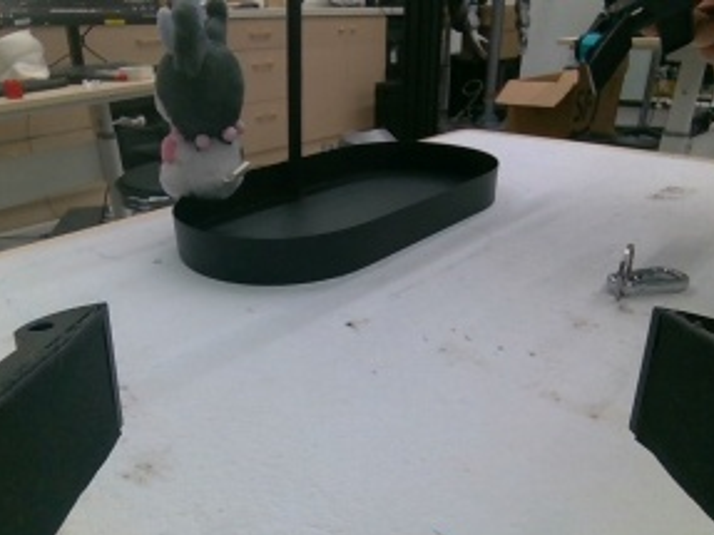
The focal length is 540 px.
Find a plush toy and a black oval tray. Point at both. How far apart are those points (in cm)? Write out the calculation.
Plush toy: pixel (197, 73), depth ≈ 33.0 cm
Black oval tray: pixel (322, 212), depth ≈ 44.2 cm
Difference in the image plane ≈ 10.2 cm
Depth difference = 44.2 − 33.0 = 11.2 cm
Straight-line distance = √(difference in the image plane² + depth difference²) = √(10.2² + 11.2²) = 15.1 cm
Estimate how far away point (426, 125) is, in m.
2.17
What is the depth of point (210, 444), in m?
0.20
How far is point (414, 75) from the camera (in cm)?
209.7
